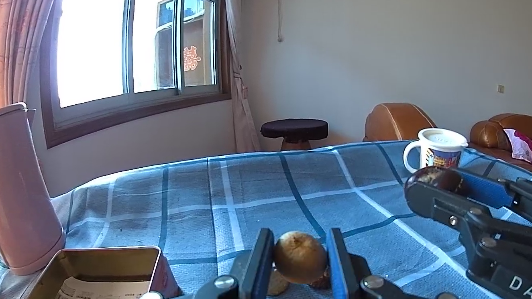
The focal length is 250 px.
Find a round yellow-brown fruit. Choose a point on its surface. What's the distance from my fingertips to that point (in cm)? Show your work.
Where the fingertips would meet: pixel (298, 237), depth ≈ 13.1 cm
Round yellow-brown fruit: pixel (300, 258), depth ≈ 10.5 cm
Ahead = object depth - fingertip depth = 10.5 - 13.1 = -2.6 cm
Right of the fingertips ≈ 0.1 cm
Down from the fingertips ≈ 0.3 cm
Distance = sqrt(ahead^2 + right^2 + down^2) = sqrt((-2.6)^2 + 0.1^2 + 0.3^2) = 2.6 cm
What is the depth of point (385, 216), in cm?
33.1
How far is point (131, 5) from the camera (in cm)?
93.9
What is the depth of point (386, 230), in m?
0.299
